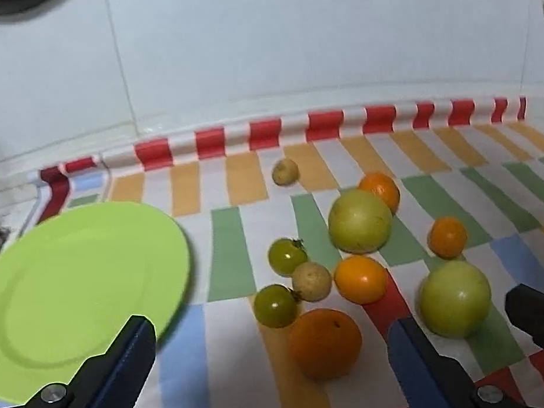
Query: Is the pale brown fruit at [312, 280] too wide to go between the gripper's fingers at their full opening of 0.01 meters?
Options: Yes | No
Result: Yes
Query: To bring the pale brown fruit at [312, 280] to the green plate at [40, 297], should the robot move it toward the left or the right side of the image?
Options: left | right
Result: left
